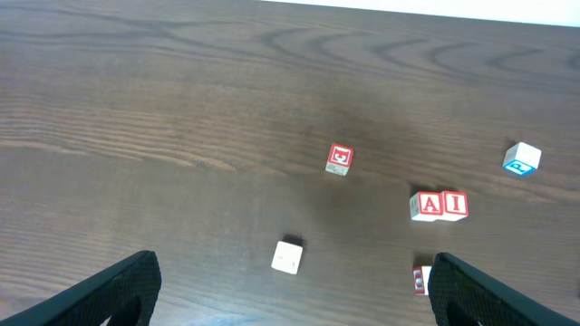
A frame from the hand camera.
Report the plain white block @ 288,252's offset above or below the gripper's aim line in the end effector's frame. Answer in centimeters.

Shift 17.4 cm down.

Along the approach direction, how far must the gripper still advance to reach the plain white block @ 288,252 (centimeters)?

Something like 19.4 cm.

